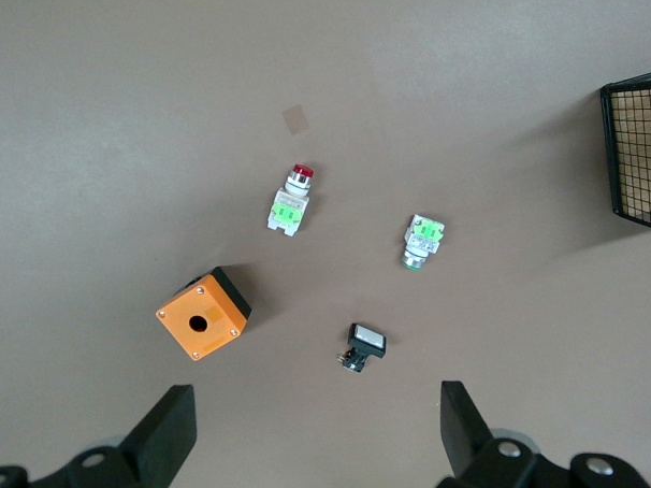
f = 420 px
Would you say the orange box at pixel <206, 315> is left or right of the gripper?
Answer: left
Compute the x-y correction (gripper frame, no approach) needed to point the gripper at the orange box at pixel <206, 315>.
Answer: 15.4 centimeters to the left; 6.0 centimeters down
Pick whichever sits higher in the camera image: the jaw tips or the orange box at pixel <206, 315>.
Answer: the orange box at pixel <206, 315>
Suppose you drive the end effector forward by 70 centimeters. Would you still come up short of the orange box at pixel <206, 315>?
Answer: no
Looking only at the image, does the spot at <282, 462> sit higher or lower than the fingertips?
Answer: lower
